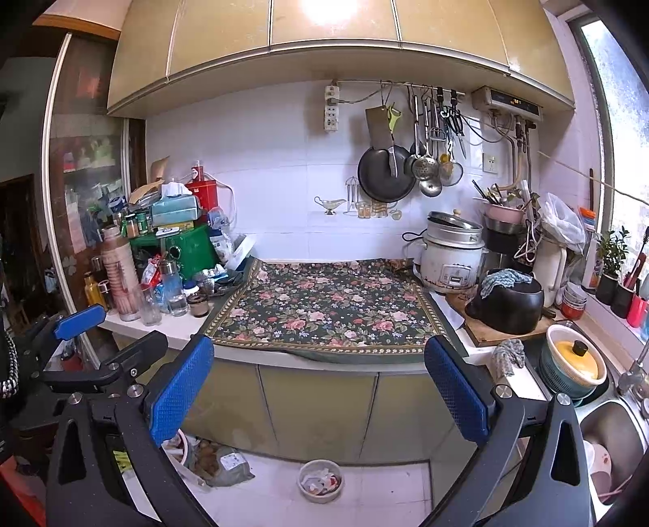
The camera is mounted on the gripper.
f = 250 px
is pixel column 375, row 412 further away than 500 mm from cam yes
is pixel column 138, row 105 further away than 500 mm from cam yes
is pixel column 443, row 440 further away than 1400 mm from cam no
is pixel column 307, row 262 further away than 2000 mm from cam no
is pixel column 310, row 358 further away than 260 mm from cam yes
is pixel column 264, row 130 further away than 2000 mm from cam no
